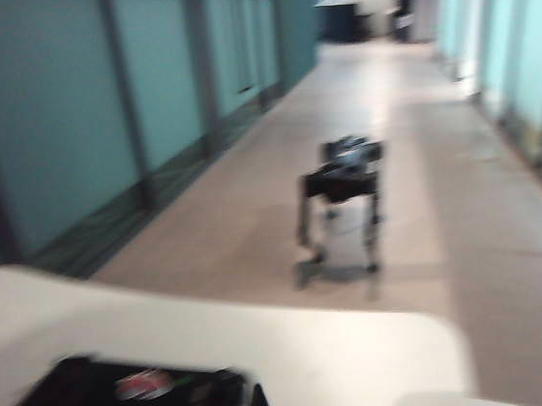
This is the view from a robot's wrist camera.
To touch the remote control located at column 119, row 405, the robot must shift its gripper 158 mm left, 292 mm down and 202 mm forward.
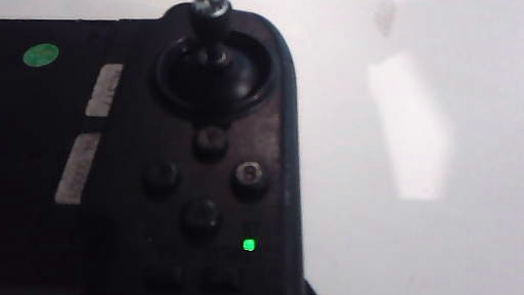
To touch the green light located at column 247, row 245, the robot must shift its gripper 10 mm right, 14 mm up and 2 mm back.
